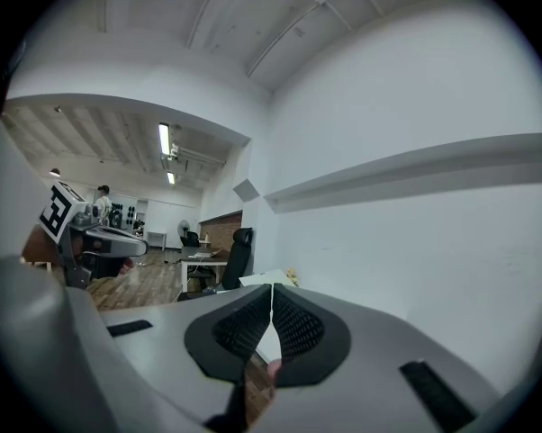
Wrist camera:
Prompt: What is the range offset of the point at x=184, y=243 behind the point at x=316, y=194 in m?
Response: 1.66 m.

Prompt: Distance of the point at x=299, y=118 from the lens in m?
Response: 1.02 m.

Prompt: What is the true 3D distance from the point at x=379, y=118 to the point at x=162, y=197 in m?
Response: 6.74 m.

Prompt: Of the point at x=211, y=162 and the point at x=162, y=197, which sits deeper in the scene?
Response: The point at x=162, y=197.

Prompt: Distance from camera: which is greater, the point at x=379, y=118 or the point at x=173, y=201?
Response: The point at x=173, y=201.

